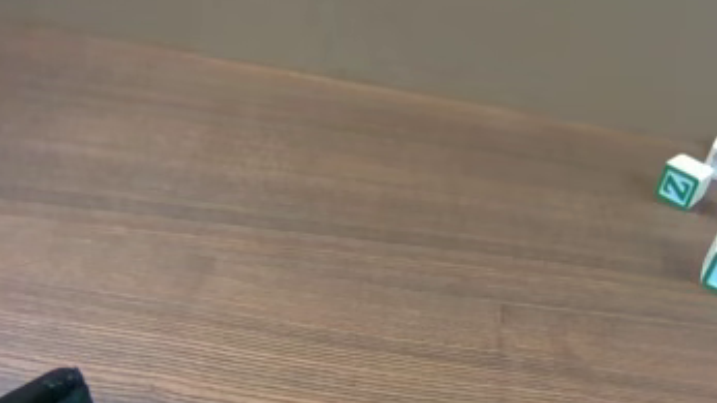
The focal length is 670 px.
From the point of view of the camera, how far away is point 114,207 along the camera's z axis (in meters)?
0.42

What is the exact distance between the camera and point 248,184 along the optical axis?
17.98 inches

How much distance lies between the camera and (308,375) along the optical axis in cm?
32.7

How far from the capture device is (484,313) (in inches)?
14.89

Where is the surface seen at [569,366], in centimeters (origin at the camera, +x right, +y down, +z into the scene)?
(11.2, 8.7, 35.0)

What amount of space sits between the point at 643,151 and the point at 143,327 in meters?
0.45

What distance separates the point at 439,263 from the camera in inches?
16.15

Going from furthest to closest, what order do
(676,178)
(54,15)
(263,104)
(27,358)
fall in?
(54,15) > (263,104) > (676,178) > (27,358)

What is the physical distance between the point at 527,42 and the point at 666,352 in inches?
12.65

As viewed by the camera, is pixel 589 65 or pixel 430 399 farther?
pixel 589 65

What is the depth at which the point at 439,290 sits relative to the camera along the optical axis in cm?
38.9

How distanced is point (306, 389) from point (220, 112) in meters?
0.28

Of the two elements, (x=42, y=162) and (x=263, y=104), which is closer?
(x=42, y=162)

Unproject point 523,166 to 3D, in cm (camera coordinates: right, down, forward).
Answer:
(13.5, -2.9, 53.4)

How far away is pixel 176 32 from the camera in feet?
2.04

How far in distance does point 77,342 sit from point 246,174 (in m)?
0.17

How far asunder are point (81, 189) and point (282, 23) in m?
0.26

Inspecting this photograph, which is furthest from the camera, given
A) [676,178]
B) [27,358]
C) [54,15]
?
[54,15]

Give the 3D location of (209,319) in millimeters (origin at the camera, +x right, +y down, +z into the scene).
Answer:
(-74, 59, 349)

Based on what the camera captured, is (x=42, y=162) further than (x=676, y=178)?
No

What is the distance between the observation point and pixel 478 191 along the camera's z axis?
0.49 m

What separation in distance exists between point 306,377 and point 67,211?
18.4 cm

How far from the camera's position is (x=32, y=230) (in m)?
0.39
